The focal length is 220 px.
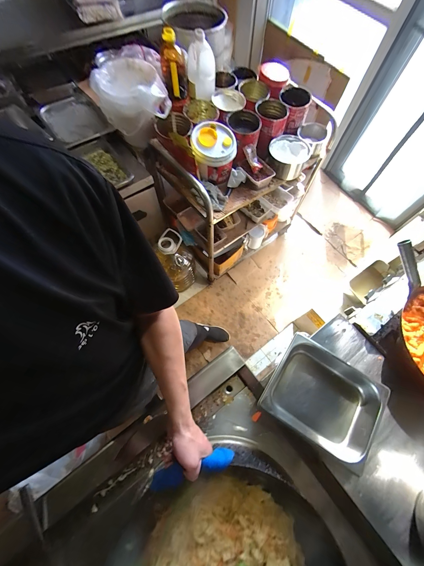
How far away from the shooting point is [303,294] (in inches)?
66.91

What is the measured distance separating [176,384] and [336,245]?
191.2cm

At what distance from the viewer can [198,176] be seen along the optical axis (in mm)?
1065

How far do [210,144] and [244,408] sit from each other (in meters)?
1.118

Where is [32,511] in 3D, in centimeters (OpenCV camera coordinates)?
(-48.5, 62.4, 57.1)

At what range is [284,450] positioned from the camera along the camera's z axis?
25.72 inches

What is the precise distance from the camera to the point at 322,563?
1.193 feet

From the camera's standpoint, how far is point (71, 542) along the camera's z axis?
22.62 inches

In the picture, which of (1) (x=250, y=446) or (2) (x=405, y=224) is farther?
(2) (x=405, y=224)

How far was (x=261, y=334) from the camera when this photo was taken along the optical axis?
63.76 inches

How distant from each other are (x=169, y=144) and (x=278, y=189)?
78.0 cm

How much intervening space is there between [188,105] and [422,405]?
160.8 cm

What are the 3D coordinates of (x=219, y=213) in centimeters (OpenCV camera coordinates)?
(4.5, -33.0, 109.8)

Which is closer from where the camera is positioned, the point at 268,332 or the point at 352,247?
the point at 268,332

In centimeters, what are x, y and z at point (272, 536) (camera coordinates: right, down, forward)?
(13.5, 55.4, 42.0)

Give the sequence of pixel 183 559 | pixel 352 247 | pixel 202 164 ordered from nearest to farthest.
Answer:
pixel 183 559 → pixel 202 164 → pixel 352 247

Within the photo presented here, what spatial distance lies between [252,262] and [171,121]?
1174mm

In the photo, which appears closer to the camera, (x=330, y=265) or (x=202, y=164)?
(x=202, y=164)

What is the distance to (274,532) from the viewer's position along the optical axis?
0.423 m

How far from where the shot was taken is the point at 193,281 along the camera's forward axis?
1.875 metres

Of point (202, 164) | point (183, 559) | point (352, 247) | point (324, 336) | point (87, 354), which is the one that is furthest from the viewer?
point (352, 247)

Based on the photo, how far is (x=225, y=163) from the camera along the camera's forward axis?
1.069m

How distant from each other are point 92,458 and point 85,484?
61 mm
